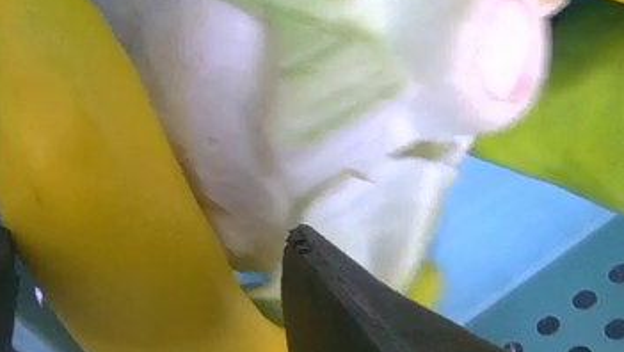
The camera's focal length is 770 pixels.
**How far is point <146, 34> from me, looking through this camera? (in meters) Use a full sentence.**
Point <146, 34> appears at a camera distance of 0.138m.

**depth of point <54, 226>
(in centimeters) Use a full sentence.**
Measured from the camera, point <54, 226> is 12.7cm away.

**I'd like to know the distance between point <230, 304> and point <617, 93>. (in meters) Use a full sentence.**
In the real scene, point <230, 304> and point <617, 93> are separated by 0.122m, point to point.

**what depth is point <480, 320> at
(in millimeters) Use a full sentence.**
Point <480, 320> appears at a camera distance of 299mm.

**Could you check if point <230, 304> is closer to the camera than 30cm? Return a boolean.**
True

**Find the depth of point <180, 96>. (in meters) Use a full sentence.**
In camera coordinates, point <180, 96> has a depth of 0.137m.

